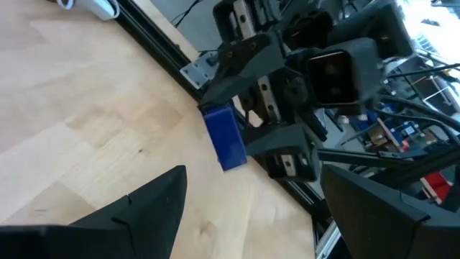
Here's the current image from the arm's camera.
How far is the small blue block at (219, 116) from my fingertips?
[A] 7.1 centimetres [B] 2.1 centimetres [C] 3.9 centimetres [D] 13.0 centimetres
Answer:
C
